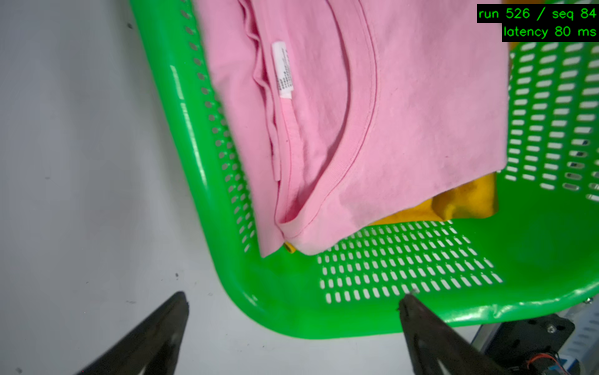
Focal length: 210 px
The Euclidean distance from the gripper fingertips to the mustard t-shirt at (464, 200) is one hundred seventy-seven millimetres.
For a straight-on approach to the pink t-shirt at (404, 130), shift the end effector eighty-four millimetres to the right and forty-nine millimetres up.
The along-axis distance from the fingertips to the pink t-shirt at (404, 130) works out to one hundred millimetres.
